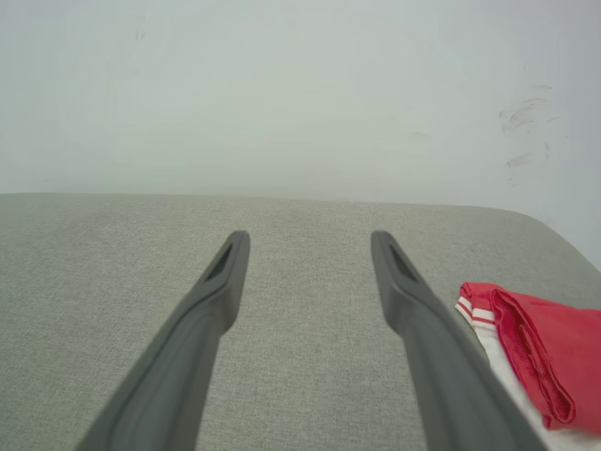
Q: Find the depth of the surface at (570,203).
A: 24.9 inches
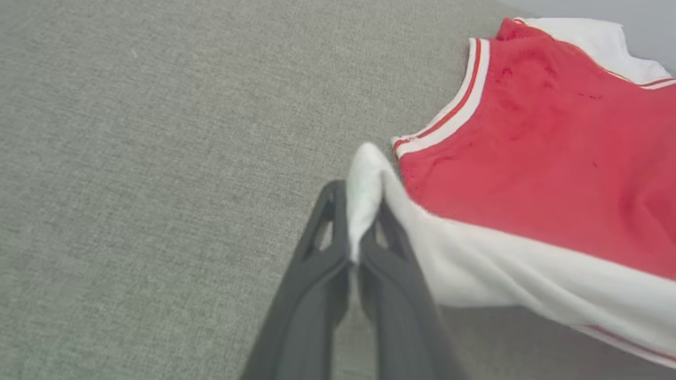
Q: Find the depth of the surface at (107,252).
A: 7.3 inches
